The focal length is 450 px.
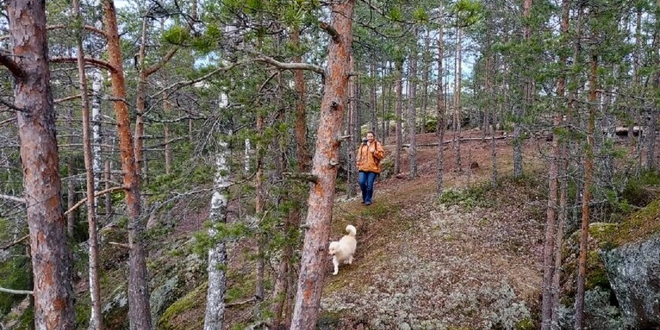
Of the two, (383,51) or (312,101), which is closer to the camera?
(383,51)

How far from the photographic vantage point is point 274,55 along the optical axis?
17.5 ft

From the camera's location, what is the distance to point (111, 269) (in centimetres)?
1697

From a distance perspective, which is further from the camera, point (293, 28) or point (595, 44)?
point (595, 44)

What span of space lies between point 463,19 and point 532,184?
11.5 m

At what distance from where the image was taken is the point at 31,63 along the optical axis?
402 cm

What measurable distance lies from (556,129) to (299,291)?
537 centimetres

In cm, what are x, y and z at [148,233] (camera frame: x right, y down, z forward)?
(-242, 94, 643)

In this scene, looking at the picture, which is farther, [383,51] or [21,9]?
[383,51]

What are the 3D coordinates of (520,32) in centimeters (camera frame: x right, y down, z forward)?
(565, -392, 1300)

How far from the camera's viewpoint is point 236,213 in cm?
817

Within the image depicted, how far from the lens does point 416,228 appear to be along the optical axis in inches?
496

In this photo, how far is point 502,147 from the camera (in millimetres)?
21002

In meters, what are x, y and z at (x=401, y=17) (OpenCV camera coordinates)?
(0.67, -1.35, 4.17)

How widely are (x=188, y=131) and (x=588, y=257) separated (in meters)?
8.80

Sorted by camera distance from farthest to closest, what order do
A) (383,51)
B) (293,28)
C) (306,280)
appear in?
(383,51) → (306,280) → (293,28)

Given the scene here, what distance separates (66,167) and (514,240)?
12945 mm

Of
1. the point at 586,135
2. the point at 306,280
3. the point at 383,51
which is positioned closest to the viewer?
the point at 306,280

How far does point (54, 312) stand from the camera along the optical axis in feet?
13.2

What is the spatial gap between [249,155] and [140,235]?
2.14 metres

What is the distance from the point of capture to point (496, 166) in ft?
51.3

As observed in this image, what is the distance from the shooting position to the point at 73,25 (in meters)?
5.38

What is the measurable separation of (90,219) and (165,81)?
5671mm
